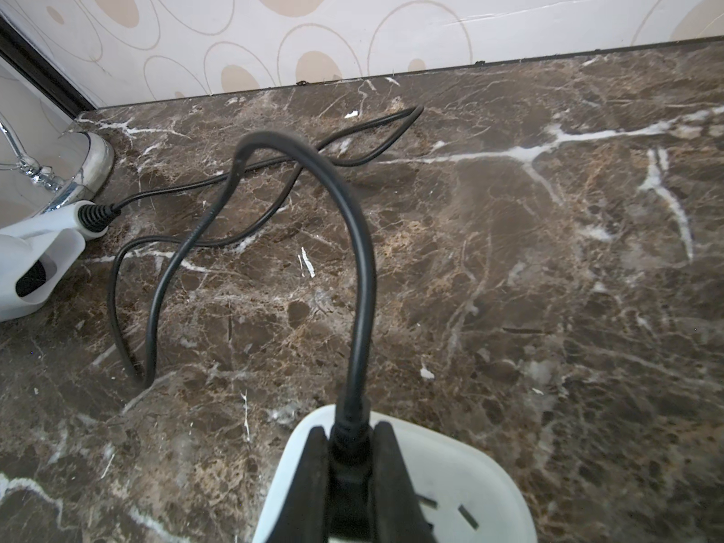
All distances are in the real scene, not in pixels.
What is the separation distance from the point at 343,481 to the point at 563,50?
34.3 centimetres

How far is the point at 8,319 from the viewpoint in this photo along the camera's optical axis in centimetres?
24.4

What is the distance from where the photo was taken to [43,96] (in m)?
0.447

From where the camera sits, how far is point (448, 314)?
0.558 ft

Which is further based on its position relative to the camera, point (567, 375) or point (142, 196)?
point (142, 196)

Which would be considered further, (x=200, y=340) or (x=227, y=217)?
(x=227, y=217)

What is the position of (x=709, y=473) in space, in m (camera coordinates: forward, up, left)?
(0.119, -0.071, -0.130)

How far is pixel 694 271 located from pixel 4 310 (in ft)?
1.418

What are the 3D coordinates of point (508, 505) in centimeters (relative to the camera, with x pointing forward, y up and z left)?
(10.5, -7.4, -4.9)

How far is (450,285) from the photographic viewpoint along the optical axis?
0.177m

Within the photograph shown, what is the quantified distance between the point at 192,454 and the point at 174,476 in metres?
0.014

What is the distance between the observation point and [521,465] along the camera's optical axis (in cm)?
13.3

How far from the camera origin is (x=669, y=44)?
0.746ft

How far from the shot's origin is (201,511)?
0.506 feet

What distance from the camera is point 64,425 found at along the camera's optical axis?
19.8cm

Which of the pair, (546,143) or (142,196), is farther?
(142,196)

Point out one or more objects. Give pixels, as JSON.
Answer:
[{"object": "white socket block", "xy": [458, 474]}]

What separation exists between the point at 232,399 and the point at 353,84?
0.904 ft
